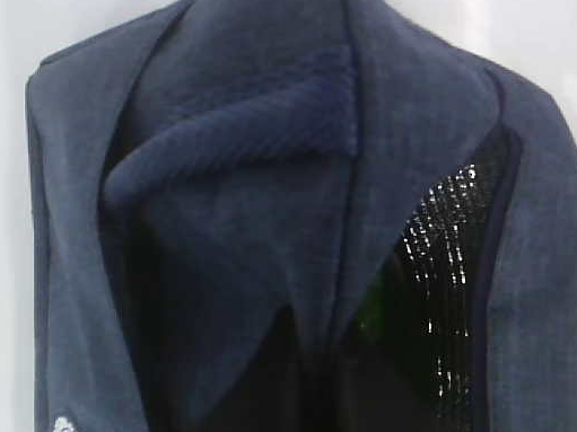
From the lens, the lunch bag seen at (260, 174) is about 11.5 centimeters away.
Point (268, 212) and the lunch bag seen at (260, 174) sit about 0.8 centimeters from each other.
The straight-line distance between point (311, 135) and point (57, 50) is 24.0 centimeters.
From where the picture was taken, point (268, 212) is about 11.3 centimeters away.
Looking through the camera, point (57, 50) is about 29.9 centimeters away.
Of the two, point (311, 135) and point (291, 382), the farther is point (311, 135).
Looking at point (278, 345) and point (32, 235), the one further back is point (32, 235).
